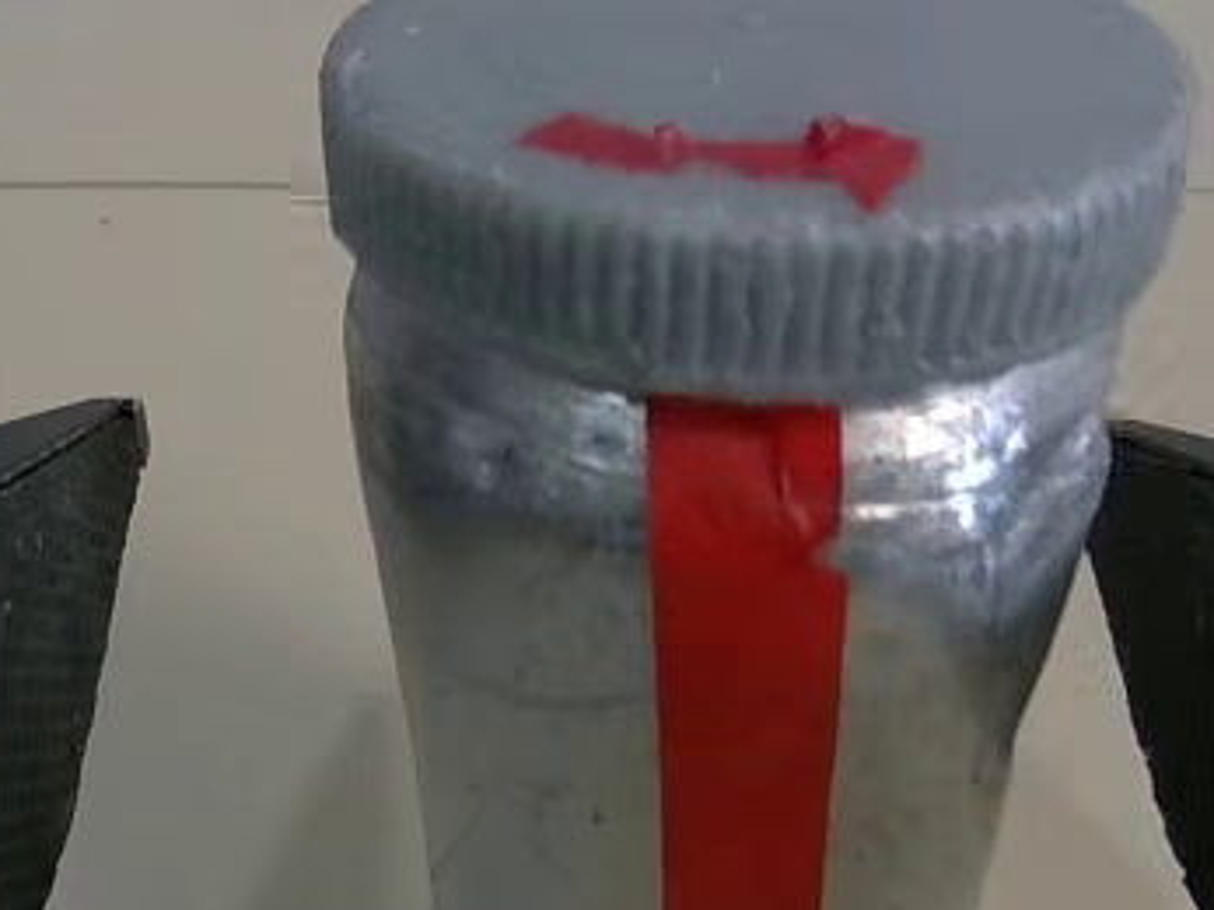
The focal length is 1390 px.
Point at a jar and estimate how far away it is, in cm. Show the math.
Location: (725, 715)
Edge pixels: (379, 556), (1075, 556)
Size in pixels = 1075 - 379 = 696 px
True size ~ 3.7 cm
Depth = focal length * true size / size in pixels = 1390 * 3.7 / 696 = 7.4 cm
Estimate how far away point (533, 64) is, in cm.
7.1
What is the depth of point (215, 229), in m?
0.253
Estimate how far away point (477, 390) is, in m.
0.066
